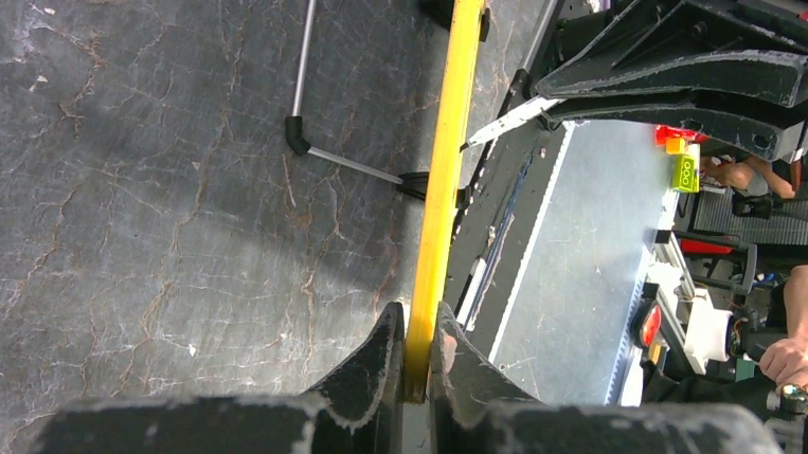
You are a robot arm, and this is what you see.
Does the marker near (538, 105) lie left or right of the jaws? Right
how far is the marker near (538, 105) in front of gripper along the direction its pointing About 6.1 in
